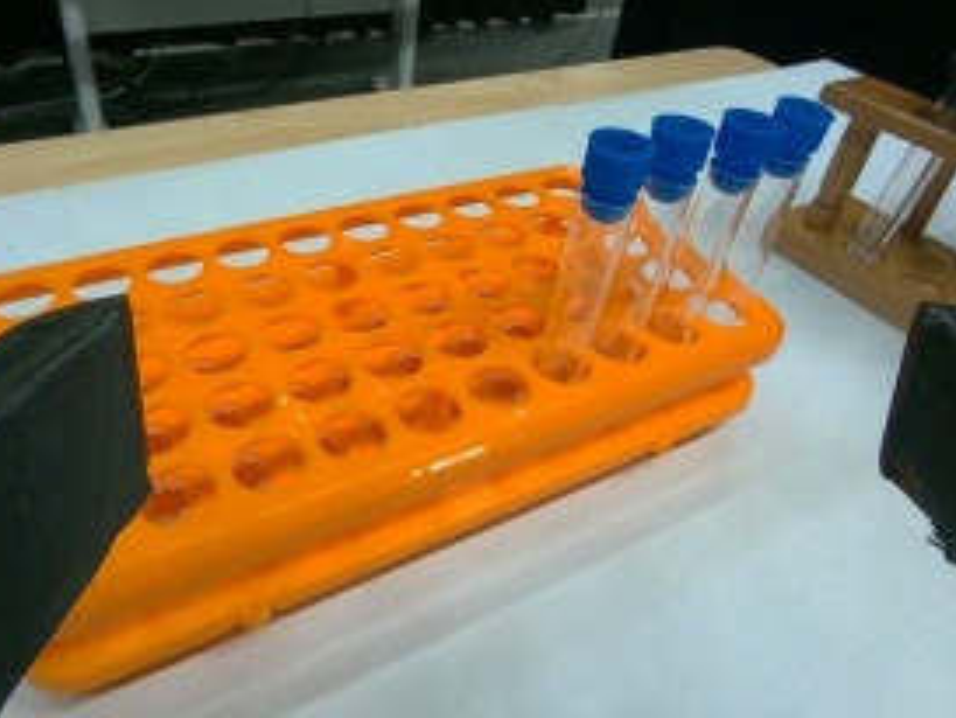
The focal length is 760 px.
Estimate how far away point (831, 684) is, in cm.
20.5
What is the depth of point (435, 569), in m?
0.221
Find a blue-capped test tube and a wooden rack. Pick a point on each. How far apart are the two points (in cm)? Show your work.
Blue-capped test tube: pixel (618, 148), depth ≈ 18.7 cm
Wooden rack: pixel (929, 271), depth ≈ 35.2 cm
Offset in the image plane ≈ 18.7 cm
Depth offset = 35.2 - 18.7 = 16.5 cm
Total distance = √(offset in the image plane² + depth offset²) = √(18.7² + 16.5²) = 24.9 cm
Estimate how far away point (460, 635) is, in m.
0.205
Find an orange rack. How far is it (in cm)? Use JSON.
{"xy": [362, 429], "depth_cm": 20.3}
